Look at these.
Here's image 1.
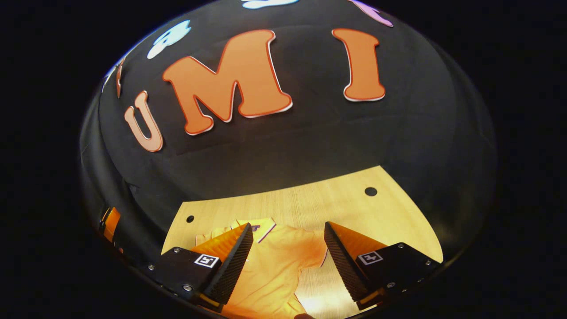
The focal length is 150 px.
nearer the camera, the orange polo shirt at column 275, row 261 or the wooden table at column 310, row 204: the orange polo shirt
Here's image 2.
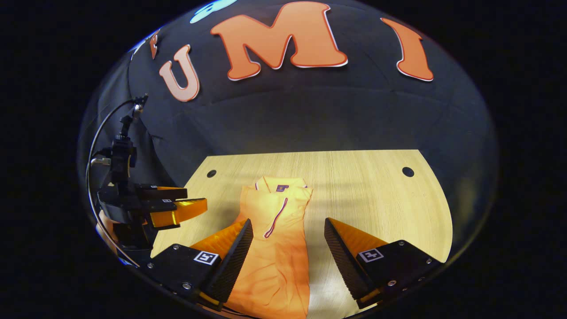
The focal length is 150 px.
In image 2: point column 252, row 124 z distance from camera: 52.5 centimeters
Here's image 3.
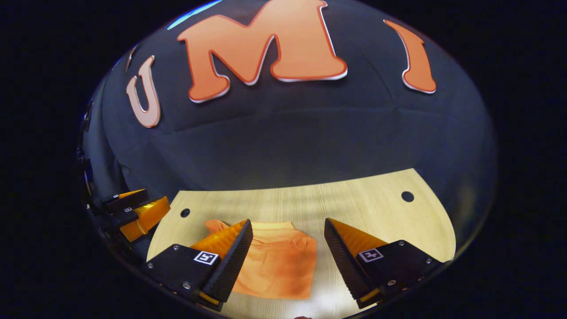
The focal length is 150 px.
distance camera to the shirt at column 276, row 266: 24.6 centimeters
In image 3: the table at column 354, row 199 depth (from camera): 39.4 centimeters
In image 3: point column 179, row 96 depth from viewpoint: 25.4 centimeters
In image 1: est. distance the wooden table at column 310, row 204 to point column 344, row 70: 52.8 centimeters
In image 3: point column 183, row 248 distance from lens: 6.1 centimeters
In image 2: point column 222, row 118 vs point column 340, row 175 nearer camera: point column 340, row 175
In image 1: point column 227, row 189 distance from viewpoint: 61.3 centimeters
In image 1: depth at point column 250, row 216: 52.3 centimeters
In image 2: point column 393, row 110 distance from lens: 33.1 centimeters
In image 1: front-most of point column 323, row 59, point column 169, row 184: point column 323, row 59
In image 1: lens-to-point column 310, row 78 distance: 30.7 centimeters
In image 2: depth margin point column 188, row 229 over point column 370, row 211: 4.9 centimeters
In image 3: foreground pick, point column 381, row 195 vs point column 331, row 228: point column 331, row 228
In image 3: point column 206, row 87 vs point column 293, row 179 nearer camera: point column 206, row 87
